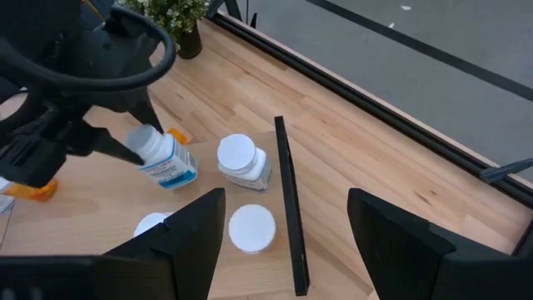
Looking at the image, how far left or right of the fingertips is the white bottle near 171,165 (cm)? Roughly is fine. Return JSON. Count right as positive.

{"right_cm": -12}

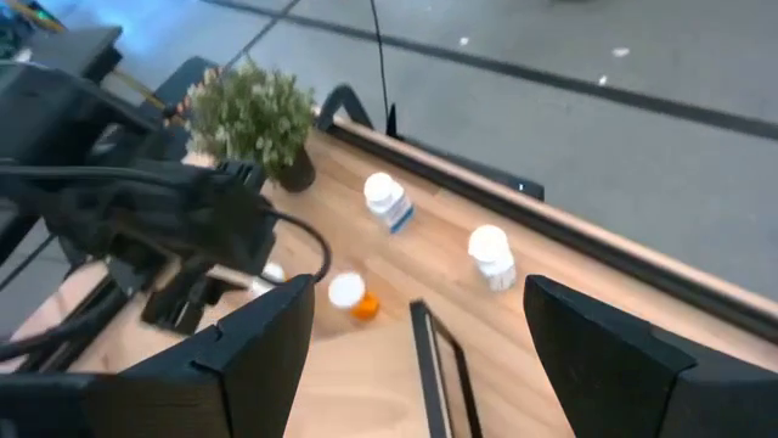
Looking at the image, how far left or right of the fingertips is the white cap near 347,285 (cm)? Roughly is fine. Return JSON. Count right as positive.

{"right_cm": -6}

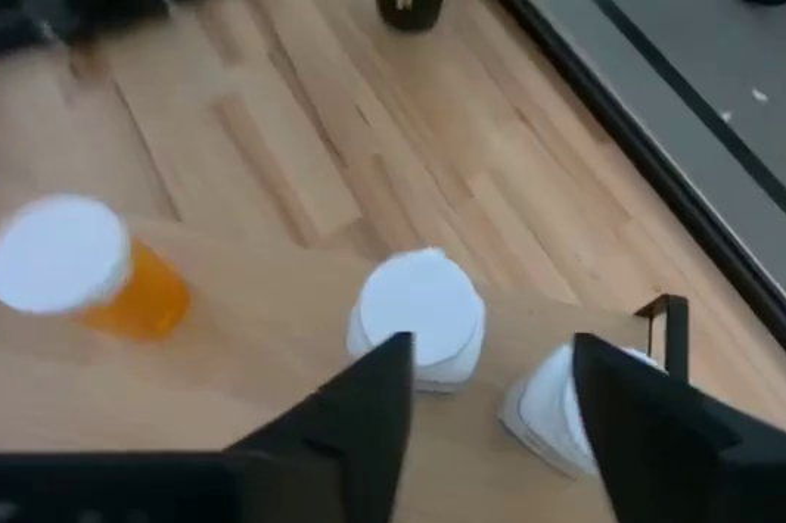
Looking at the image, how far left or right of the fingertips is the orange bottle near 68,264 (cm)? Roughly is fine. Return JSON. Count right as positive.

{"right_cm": -15}

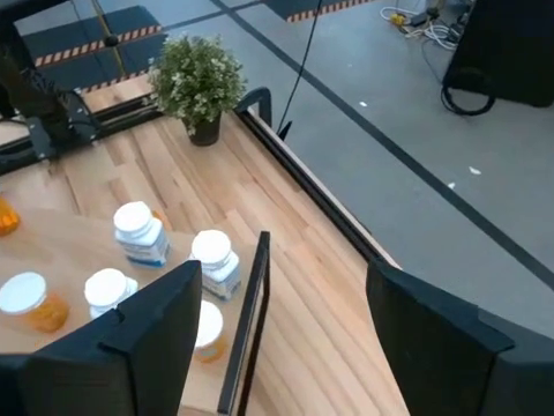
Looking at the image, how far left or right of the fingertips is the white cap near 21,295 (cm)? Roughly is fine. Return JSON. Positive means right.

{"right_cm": -24}

